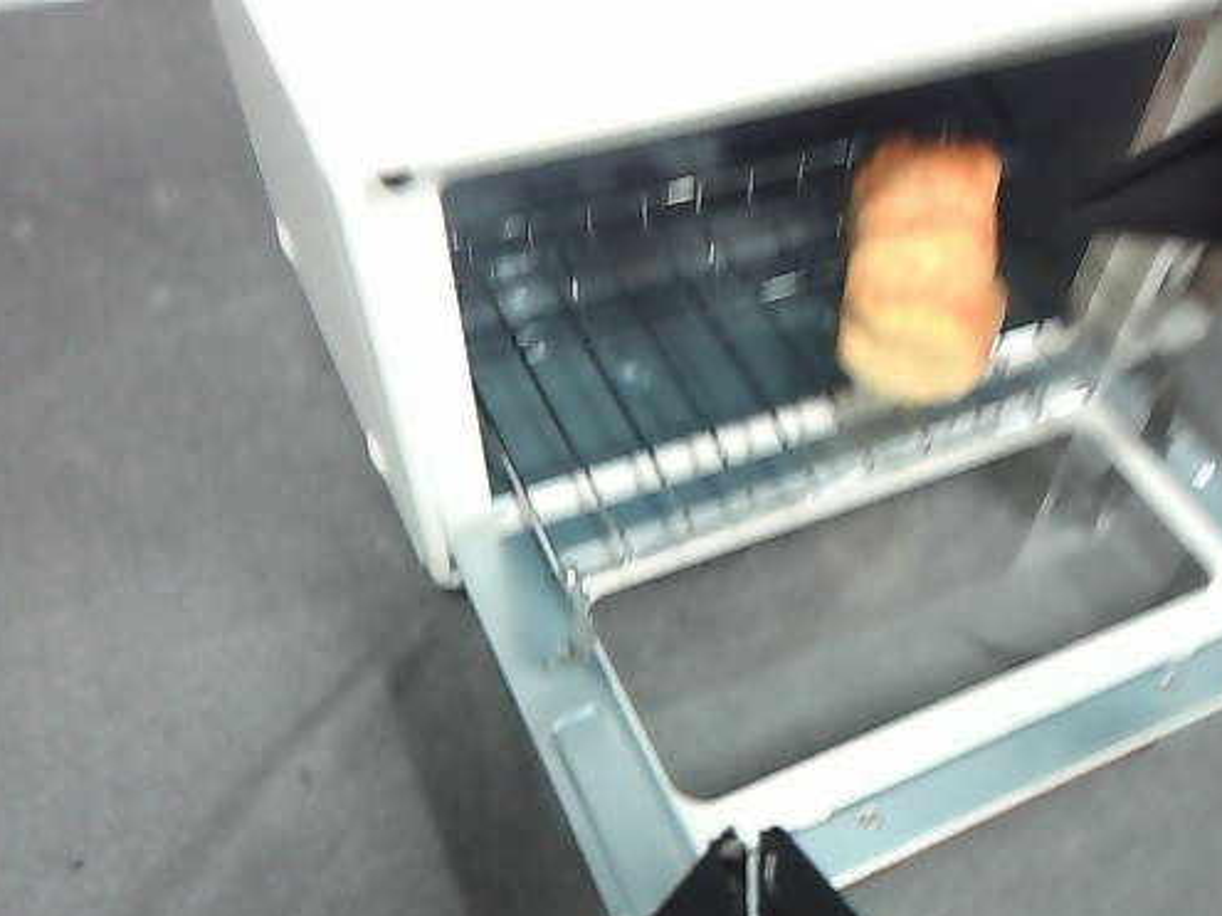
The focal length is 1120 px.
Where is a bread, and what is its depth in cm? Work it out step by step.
Position in the image: (926, 270)
Opposite edges: (913, 403), (940, 140)
Apparent span = √((940 - 913)² + (403 - 140)²) = 264 px
Actual span ≈ 9.0 cm
Depth = focal length × actual span / apparent span = 1120 × 9.0 / 264 = 38.2 cm
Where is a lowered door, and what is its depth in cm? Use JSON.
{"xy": [934, 778], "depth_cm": 35.8}
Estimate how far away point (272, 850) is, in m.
0.37
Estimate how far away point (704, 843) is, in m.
0.34
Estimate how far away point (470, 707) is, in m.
0.40
